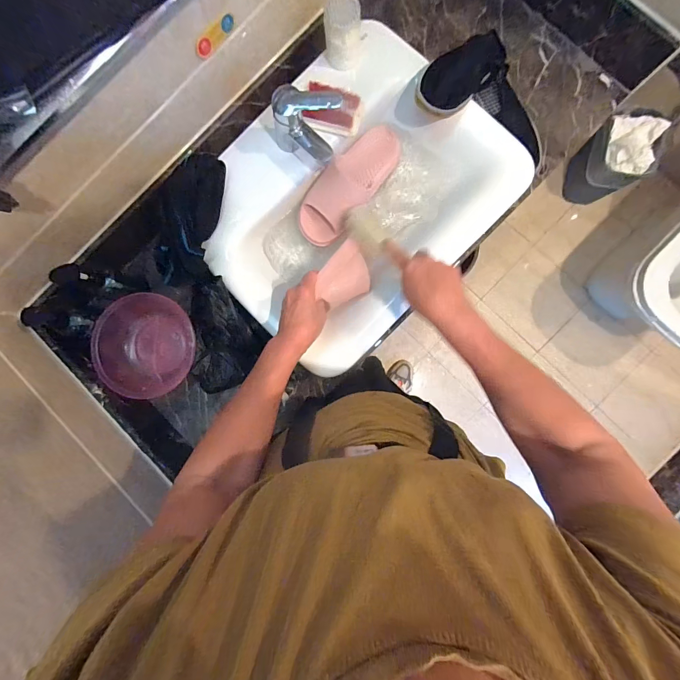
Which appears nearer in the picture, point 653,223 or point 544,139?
point 544,139

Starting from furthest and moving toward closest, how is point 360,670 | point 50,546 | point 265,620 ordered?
point 50,546, point 265,620, point 360,670

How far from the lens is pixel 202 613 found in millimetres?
178

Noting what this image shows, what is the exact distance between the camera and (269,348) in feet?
1.463

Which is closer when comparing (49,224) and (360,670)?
(360,670)

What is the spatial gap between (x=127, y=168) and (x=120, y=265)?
16.9 cm

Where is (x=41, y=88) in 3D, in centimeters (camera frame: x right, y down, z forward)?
(-29.8, -25.2, 31.4)

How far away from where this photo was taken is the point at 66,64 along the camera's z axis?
0.319 m

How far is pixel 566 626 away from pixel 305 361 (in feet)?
1.385

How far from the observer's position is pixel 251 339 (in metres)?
0.553

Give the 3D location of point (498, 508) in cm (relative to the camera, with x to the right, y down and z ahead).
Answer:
(10.6, 11.3, 23.0)

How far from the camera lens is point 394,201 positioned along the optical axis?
0.625 m

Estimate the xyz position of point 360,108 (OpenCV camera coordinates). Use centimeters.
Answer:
(3.3, -37.6, 52.1)

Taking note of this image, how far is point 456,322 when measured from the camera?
1.323 feet

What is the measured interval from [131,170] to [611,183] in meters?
1.216

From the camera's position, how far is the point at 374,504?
0.226 metres

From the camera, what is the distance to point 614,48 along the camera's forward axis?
563 mm

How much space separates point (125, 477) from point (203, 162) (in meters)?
0.493

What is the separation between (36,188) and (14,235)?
8.8 centimetres

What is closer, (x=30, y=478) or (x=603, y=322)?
(x=30, y=478)

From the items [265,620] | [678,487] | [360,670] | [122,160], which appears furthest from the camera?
[678,487]

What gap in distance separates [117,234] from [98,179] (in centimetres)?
10.7

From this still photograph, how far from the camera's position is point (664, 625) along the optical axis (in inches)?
6.89
